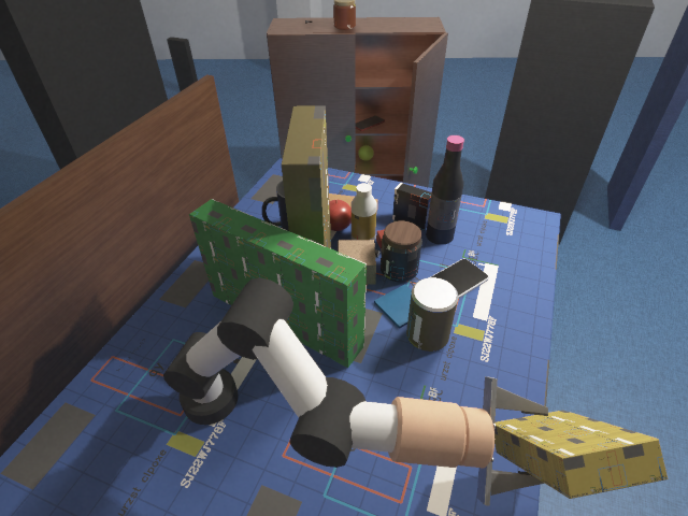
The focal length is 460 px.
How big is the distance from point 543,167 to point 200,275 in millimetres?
1525

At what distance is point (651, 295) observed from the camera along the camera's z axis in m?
1.872

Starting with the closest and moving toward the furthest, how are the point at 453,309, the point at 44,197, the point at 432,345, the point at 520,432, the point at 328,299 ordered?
the point at 520,432 < the point at 328,299 < the point at 453,309 < the point at 432,345 < the point at 44,197

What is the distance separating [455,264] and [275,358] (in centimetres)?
53.3

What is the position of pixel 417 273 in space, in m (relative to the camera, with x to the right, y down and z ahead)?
(0.146, 0.031, 0.916)

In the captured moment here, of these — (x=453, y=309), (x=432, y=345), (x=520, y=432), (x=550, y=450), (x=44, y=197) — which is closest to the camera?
(x=550, y=450)

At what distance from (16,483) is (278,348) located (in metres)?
0.454

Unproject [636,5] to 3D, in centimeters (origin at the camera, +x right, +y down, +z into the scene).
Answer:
(91.9, -79.1, 145.4)

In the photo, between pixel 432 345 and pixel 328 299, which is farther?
pixel 432 345

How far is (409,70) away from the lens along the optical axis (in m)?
2.006

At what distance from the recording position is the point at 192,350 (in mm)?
615

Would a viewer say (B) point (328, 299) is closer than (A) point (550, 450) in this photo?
No

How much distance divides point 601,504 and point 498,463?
0.918m

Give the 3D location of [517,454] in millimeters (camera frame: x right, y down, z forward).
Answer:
(198, 224, 528)

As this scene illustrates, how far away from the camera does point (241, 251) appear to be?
2.395 ft

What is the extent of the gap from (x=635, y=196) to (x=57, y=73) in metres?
2.333

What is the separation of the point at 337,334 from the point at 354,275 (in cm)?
12.4

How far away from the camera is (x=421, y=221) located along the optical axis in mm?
1011

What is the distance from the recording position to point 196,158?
47.01 inches

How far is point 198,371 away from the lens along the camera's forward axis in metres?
0.614

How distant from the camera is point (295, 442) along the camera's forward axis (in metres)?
0.480

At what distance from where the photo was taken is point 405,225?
0.877 metres

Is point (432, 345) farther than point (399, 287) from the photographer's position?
No
